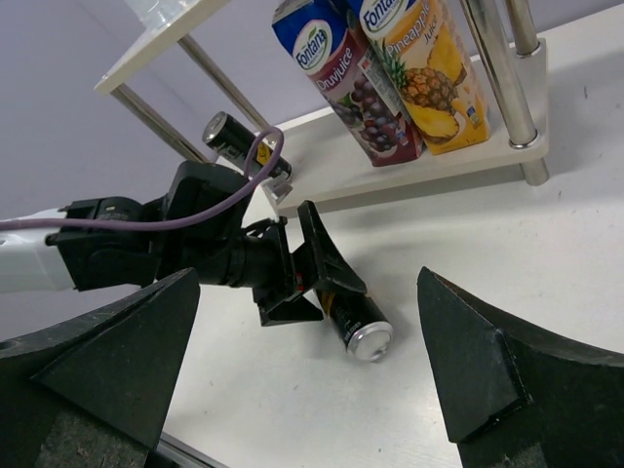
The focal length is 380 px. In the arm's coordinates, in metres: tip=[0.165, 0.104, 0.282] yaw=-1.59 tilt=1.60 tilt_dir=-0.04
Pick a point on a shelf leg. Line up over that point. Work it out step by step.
Shelf leg: pixel (503, 62)
Going straight down, the gripper lands at: (508, 436)
Error right in the picture ≈ 0.121 m
Error up in the picture ≈ 0.252 m
Picture right, in the arm's axes = (cos(yaw), sin(yaw)) = (cos(-1.59), sin(-1.59)) = (-0.019, -1.000)
Picture up, in the arm's axes = (-sin(yaw), cos(yaw)) = (1.000, -0.019)
Move = error right × picture right + error up × picture up = 0.121 × (-0.019, -1.000) + 0.252 × (1.000, -0.019) = (0.250, -0.126) m
New position = tip + move = (0.165, 0.104) + (0.250, -0.126) = (0.415, -0.022) m
Distance to move = √(0.250² + (-0.126)²) = 0.280 m
Lined up before moving (within 0.02 m)? 0.280 ≥ 0.02, so no
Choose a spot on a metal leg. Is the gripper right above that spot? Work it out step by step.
Metal leg: pixel (536, 171)
Going straight down, the gripper lands at: (508, 436)
Error right in the picture ≈ 0.115 m
Error up in the picture ≈ 0.248 m
Picture right, in the arm's axes = (cos(yaw), sin(yaw)) = (cos(-1.59), sin(-1.59)) = (-0.019, -1.000)
Picture up, in the arm's axes = (-sin(yaw), cos(yaw)) = (1.000, -0.019)
Move = error right × picture right + error up × picture up = 0.115 × (-0.019, -1.000) + 0.248 × (1.000, -0.019) = (0.246, -0.120) m
New position = tip + move = (0.165, 0.104) + (0.246, -0.120) = (0.411, -0.016) m
Distance to move = √(0.246² + (-0.120)²) = 0.274 m
Lined up (within 0.02 m)? 0.274 ≥ 0.02, so no
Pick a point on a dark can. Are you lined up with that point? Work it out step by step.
Dark can: pixel (226, 136)
Going straight down, the gripper lands at: (508, 436)
Error right in the picture ≈ -0.217 m
Error up in the picture ≈ 0.383 m
Picture right, in the arm's axes = (cos(yaw), sin(yaw)) = (cos(-1.59), sin(-1.59)) = (-0.019, -1.000)
Picture up, in the arm's axes = (-sin(yaw), cos(yaw)) = (1.000, -0.019)
Move = error right × picture right + error up × picture up = -0.217 × (-0.019, -1.000) + 0.383 × (1.000, -0.019) = (0.387, 0.210) m
New position = tip + move = (0.165, 0.104) + (0.387, 0.210) = (0.552, 0.314) m
Distance to move = √(0.387² + 0.210²) = 0.440 m
Lined up (within 0.02 m)? 0.440 ≥ 0.02, so no
